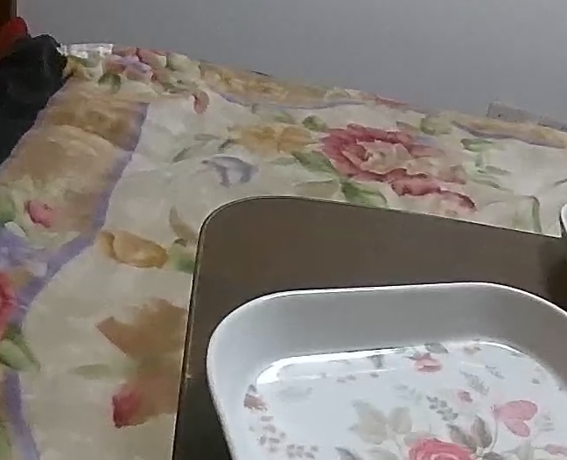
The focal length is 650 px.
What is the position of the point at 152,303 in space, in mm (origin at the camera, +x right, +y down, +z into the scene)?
(-134, 73, 655)

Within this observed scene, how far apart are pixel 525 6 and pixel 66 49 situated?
1486mm

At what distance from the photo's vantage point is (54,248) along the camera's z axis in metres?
0.669

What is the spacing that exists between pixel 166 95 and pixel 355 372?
1012 millimetres

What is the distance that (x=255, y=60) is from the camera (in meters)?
2.063

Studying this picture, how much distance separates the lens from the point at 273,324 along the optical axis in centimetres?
20.2

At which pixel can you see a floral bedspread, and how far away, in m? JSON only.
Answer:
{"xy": [293, 162], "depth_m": 1.030}

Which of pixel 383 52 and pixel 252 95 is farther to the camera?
pixel 383 52

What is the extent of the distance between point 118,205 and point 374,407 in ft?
2.140

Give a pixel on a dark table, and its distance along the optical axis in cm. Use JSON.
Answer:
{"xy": [337, 240], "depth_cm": 29.7}

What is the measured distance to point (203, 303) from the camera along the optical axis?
243 millimetres

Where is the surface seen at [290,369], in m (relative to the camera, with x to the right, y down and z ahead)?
(0.002, 0.044, 0.202)

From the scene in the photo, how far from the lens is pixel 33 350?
544mm

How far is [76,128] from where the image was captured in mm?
947

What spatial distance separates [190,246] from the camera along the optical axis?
2.491 feet

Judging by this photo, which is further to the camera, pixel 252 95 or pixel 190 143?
pixel 252 95

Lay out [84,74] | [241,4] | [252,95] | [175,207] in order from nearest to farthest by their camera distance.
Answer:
[175,207] < [84,74] < [252,95] < [241,4]

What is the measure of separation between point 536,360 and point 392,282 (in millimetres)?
73

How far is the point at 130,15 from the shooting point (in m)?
1.971
